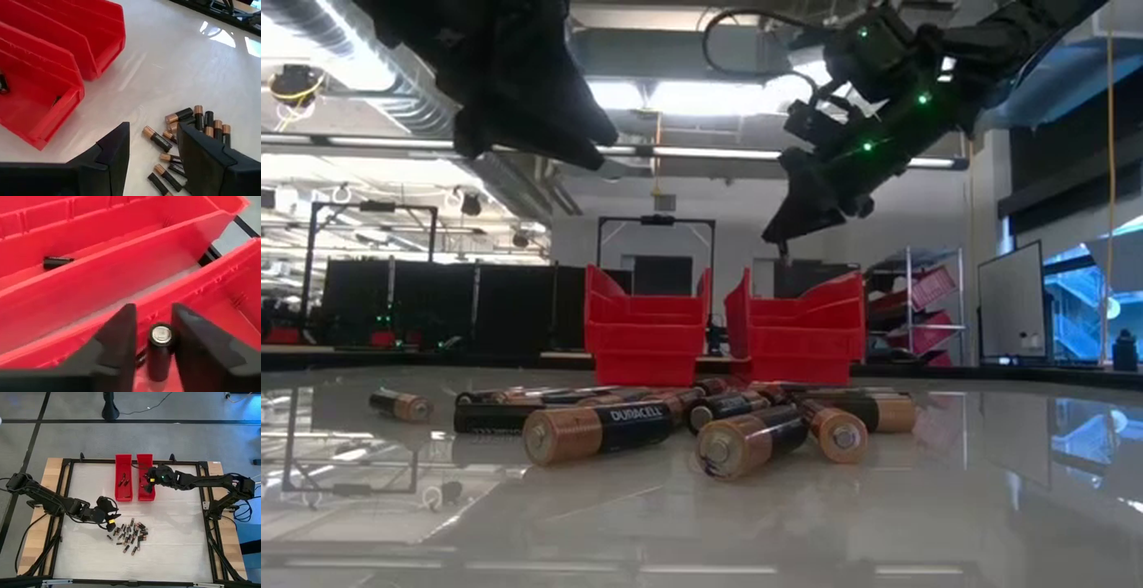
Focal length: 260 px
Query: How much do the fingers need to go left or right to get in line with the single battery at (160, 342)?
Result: 1 millimeter to the right
